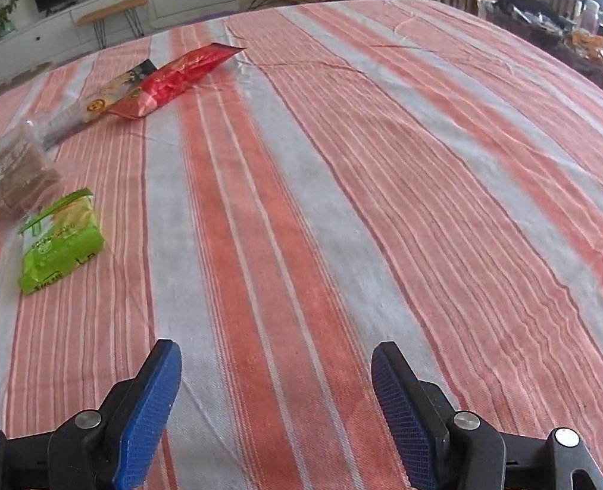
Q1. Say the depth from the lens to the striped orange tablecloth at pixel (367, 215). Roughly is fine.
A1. From the lens, the striped orange tablecloth at pixel (367, 215) is about 7 inches away.

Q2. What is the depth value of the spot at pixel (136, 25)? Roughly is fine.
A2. The distance between the lens and the spot at pixel (136, 25) is 81 inches.

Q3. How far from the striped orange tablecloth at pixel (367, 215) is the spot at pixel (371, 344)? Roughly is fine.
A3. The distance of the spot at pixel (371, 344) from the striped orange tablecloth at pixel (367, 215) is about 3 inches.

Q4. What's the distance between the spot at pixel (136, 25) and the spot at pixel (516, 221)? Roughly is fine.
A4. distance from the spot at pixel (136, 25) to the spot at pixel (516, 221) is roughly 107 inches

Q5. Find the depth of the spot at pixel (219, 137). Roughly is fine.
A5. The camera sees the spot at pixel (219, 137) at a depth of 9 inches.

